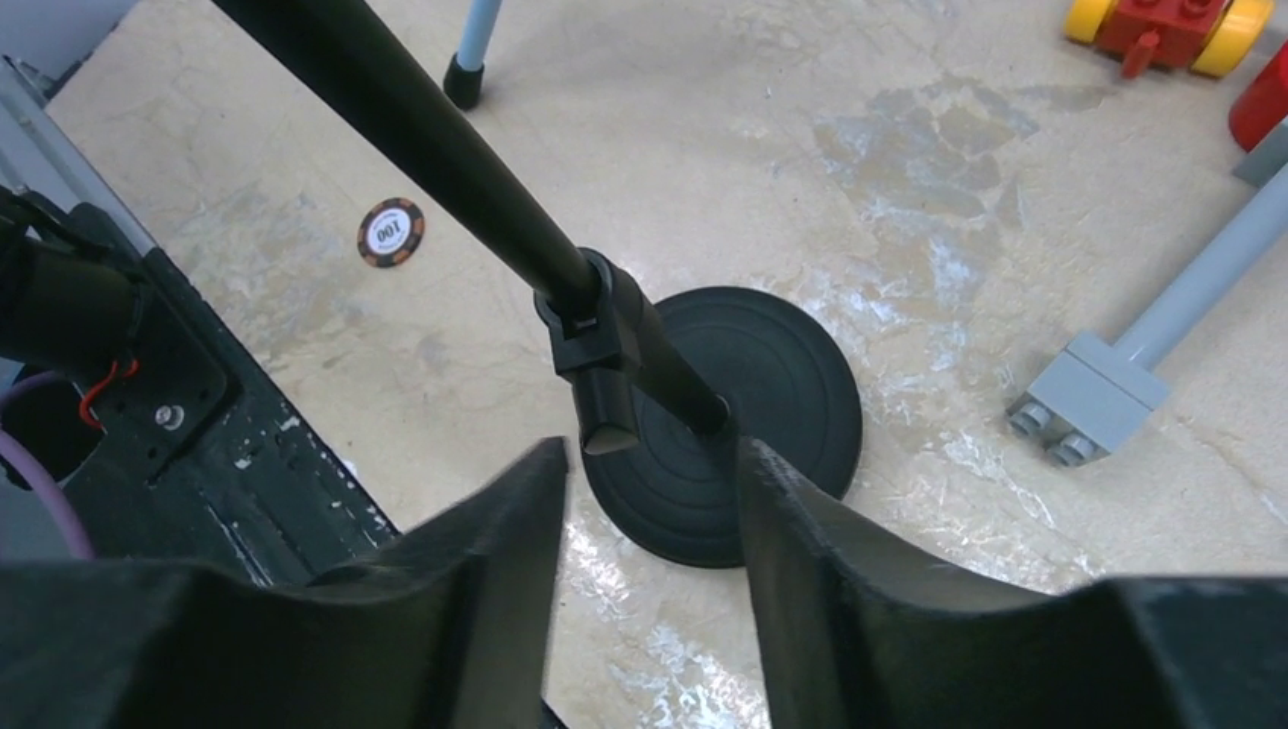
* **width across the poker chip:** 39 mm
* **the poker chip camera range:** 348 mm
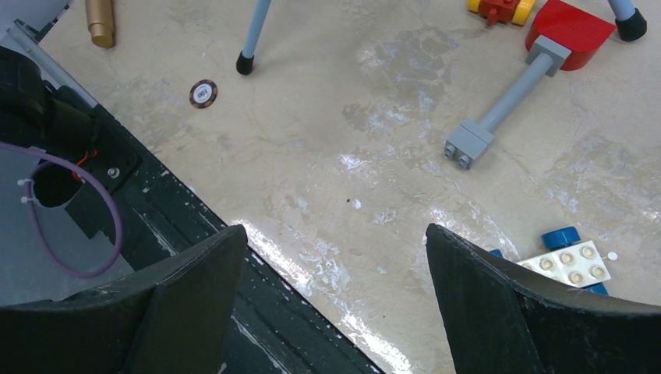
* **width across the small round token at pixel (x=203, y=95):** 39 mm
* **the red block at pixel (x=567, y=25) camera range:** 307 mm
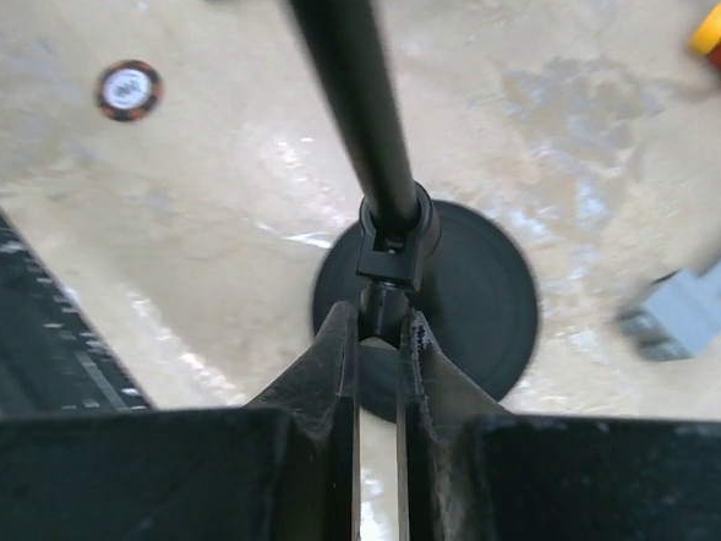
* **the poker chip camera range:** 315 mm
